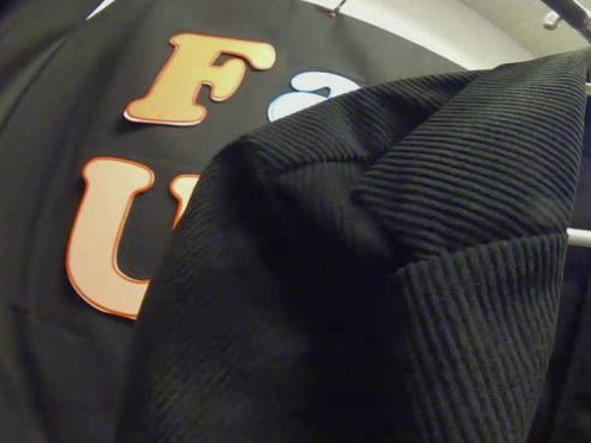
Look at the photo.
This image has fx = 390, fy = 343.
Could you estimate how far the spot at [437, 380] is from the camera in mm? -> 72 mm
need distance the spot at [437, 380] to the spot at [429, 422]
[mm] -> 11 mm
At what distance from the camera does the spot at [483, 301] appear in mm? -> 76 mm
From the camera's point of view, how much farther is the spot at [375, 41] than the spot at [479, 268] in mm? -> 885 mm
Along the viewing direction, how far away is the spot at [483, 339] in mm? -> 72 mm
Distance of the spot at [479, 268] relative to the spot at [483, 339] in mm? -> 19 mm
